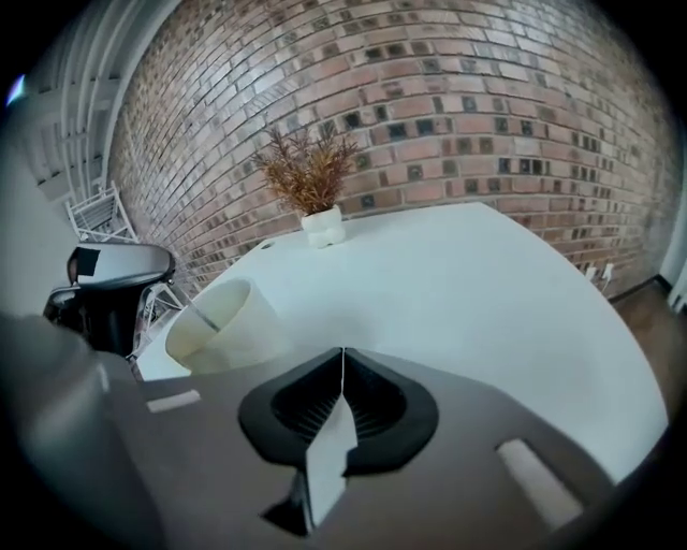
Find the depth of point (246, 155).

45.6 cm

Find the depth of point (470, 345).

11.8 cm

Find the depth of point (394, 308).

18.1 cm

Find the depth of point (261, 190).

52.7 cm

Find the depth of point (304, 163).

45.2 cm

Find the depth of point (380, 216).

47.0 cm

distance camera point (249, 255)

52.3 cm

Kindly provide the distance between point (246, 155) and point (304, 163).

23.4 cm

